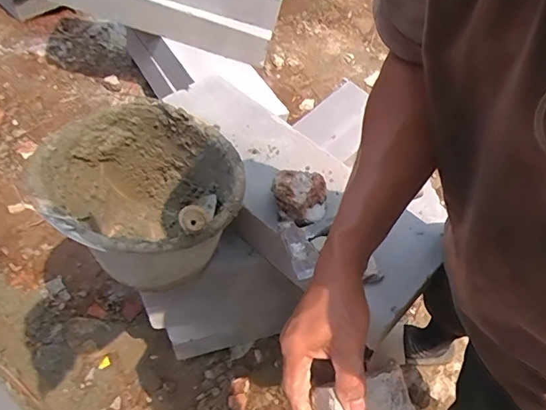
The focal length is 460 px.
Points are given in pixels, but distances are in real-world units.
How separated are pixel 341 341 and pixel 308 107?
123.8 centimetres

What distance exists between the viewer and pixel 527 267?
32.5 cm

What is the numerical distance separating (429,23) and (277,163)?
54.6 cm

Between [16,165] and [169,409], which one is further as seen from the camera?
[16,165]

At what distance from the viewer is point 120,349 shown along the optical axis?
114.3 cm

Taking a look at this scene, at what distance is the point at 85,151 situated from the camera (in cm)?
74.6

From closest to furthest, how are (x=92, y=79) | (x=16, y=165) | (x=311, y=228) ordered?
1. (x=311, y=228)
2. (x=16, y=165)
3. (x=92, y=79)

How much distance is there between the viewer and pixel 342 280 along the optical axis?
378 millimetres

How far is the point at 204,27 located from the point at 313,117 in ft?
1.27

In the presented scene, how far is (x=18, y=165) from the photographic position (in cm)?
141.4

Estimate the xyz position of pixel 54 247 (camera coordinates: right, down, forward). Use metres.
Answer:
(-0.579, 0.113, 1.298)

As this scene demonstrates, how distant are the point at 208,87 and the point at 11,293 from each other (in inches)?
30.26

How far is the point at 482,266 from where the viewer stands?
38.6 cm

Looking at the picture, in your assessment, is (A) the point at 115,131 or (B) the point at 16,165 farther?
(B) the point at 16,165

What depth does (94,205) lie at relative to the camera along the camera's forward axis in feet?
2.53

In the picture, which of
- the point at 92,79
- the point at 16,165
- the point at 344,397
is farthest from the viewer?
the point at 92,79

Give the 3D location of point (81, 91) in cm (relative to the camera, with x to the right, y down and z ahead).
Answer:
(-60.0, -36.0, 153.8)

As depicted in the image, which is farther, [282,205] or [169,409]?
[169,409]

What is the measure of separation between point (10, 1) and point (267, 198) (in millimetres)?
1382

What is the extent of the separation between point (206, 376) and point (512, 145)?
969mm

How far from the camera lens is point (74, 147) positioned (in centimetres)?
73.2

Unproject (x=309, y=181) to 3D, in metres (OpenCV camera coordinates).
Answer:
(0.057, -0.036, 0.702)

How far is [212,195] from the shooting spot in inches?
29.61
